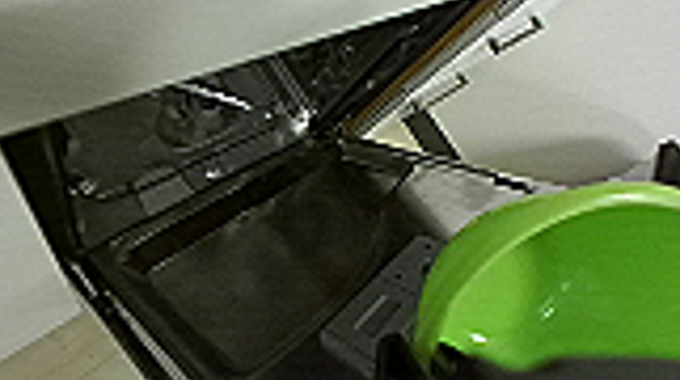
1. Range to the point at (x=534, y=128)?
124.0 centimetres.
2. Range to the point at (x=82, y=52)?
13.9 centimetres.
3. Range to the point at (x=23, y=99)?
13.7 centimetres.
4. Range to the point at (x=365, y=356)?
40.0 centimetres.
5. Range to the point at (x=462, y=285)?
19.1 centimetres.
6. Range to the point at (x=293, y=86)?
100.6 centimetres.
